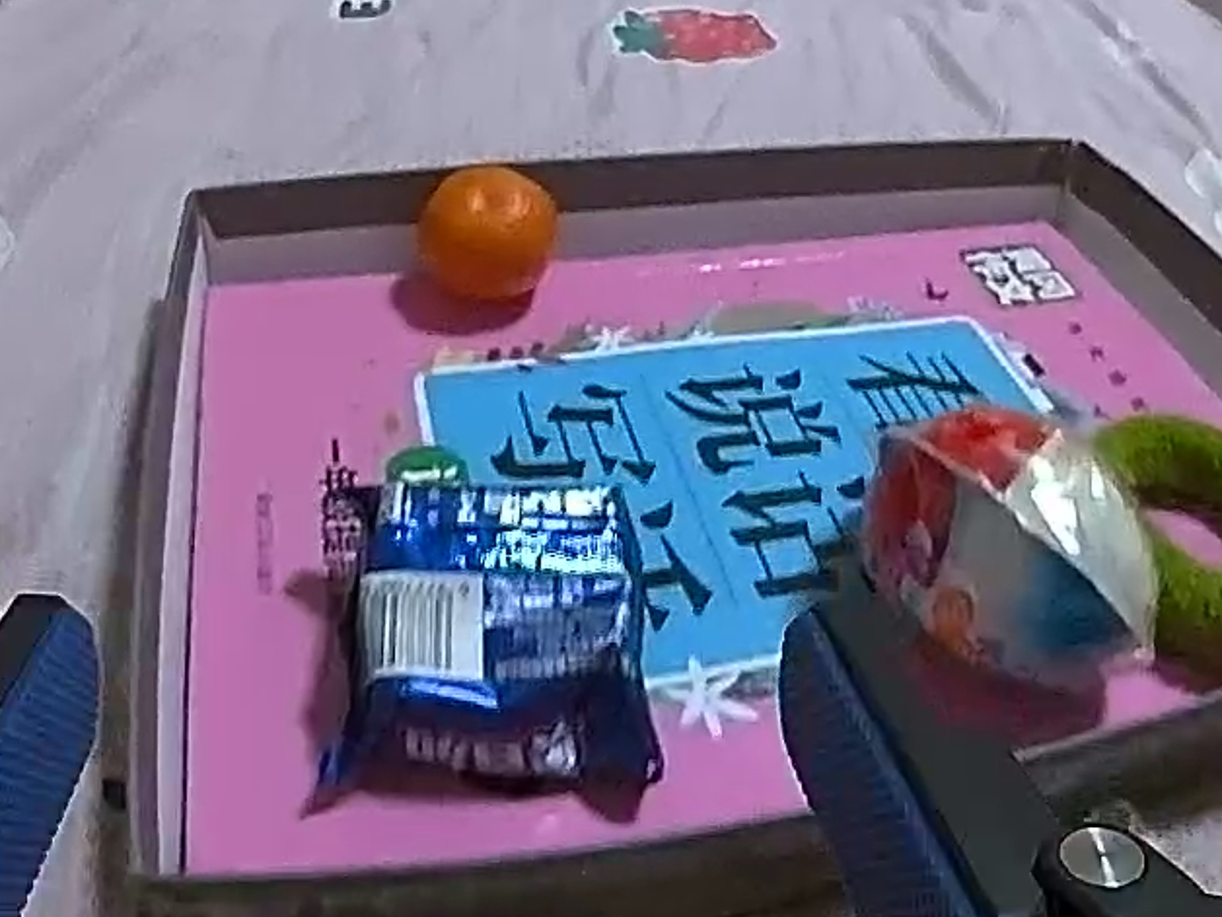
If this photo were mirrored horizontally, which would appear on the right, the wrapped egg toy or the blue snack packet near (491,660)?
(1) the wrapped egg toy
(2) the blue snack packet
2
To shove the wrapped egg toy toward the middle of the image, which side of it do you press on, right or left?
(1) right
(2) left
1
